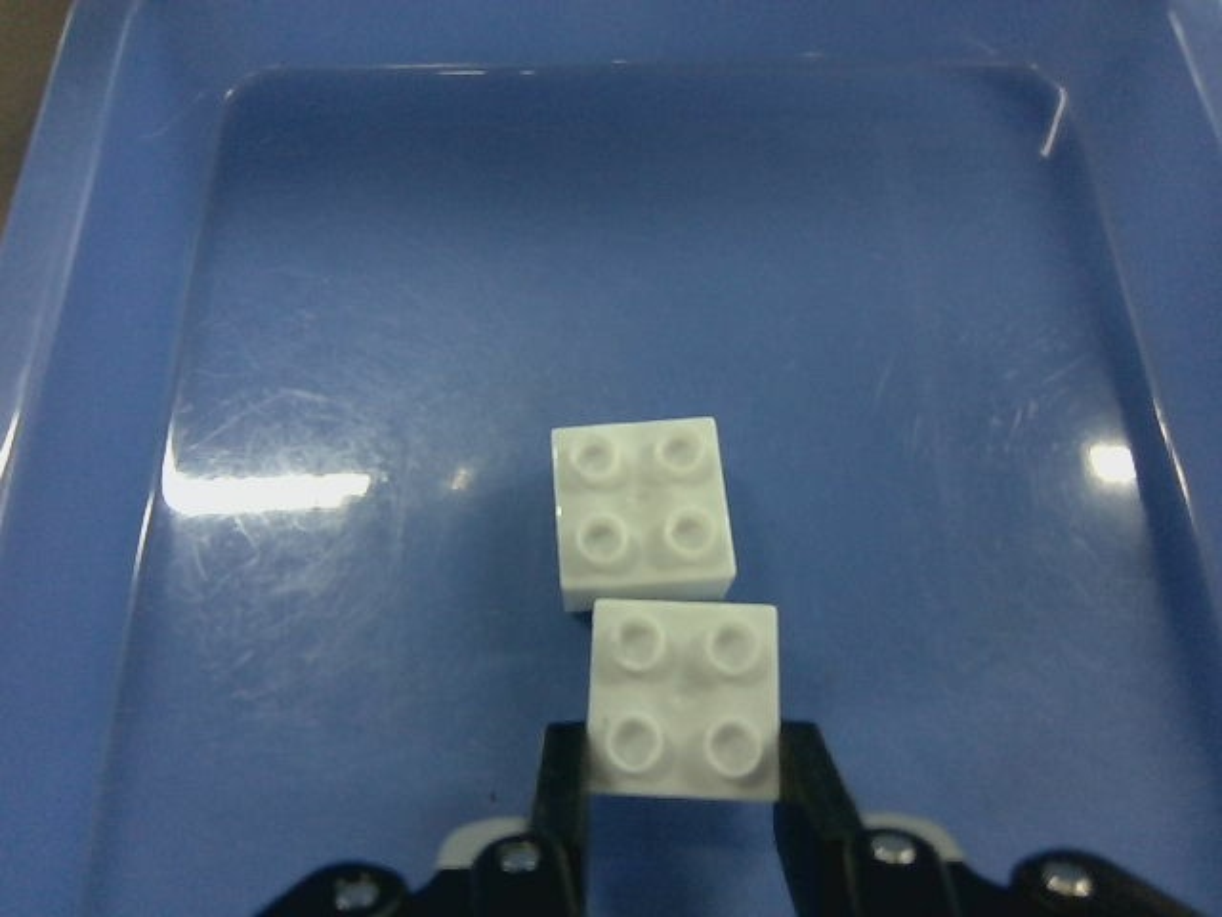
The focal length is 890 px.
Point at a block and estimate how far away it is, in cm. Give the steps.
Pixel: (684, 696)
Opposite edges: (681, 796), (687, 603)
Apparent size = √((687 - 681)² + (796 - 603)²) = 193 px
True size ≈ 3.1 cm
Depth = focal length · true size / apparent size = 890 · 3.1 / 193 = 14.3 cm
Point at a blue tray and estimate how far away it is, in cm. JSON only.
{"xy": [333, 249], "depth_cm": 20.9}
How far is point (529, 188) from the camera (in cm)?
21.7
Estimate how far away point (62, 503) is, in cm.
16.6
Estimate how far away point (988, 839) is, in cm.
16.2
